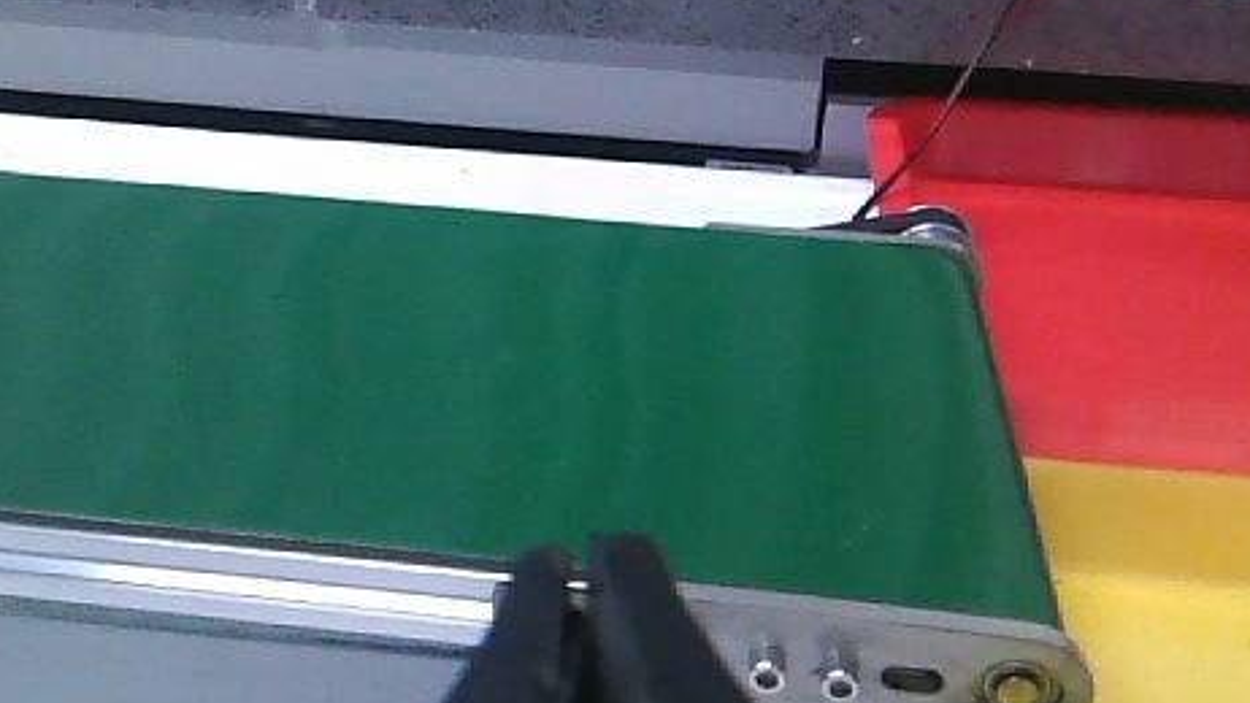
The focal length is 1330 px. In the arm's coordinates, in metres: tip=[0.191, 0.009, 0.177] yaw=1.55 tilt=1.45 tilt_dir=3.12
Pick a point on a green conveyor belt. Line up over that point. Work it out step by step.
Green conveyor belt: at (469, 382)
Going straight down, the gripper lands: below the image
Gap right in the image ≈ -0.030 m
Gap up in the image ≈ 0.183 m
Image right, in the arm's axes = (cos(yaw), sin(yaw)) = (cos(1.55), sin(1.55)) = (0.021, 1.000)
Image up, in the arm's axes = (-sin(yaw), cos(yaw)) = (-1.000, 0.021)
Move = gap right · image right + gap up · image up = -0.030 · (0.021, 1.000) + 0.183 · (-1.000, 0.021) = (-0.184, -0.026) m
New position = tip + move = (0.191, 0.009) + (-0.184, -0.026) = (0.007, -0.017) m
Distance to move = √((-0.184)² + (-0.026)²) = 0.186 m
Lined up before the move (within 0.02 m)? 0.186 ≥ 0.02, so no
